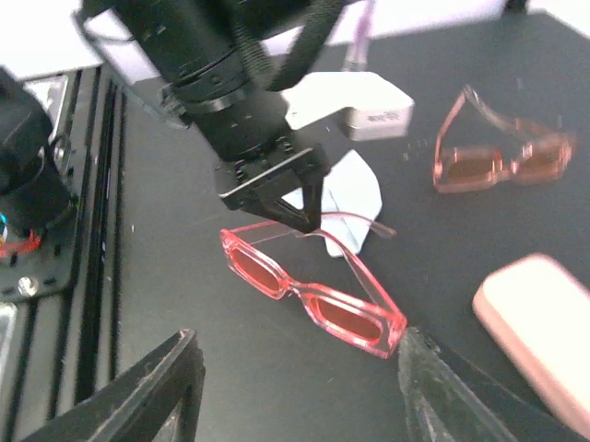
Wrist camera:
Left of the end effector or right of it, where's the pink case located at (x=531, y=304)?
Right.
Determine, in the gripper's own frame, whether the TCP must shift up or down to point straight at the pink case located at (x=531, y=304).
Down.
